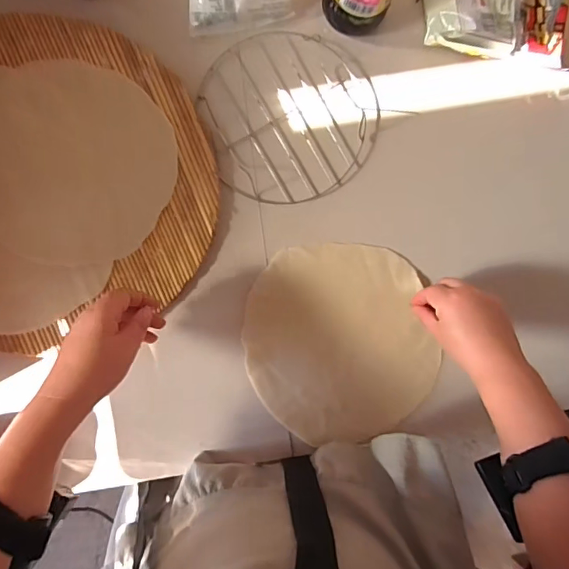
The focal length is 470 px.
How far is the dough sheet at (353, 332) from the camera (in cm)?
52.1
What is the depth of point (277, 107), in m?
0.52
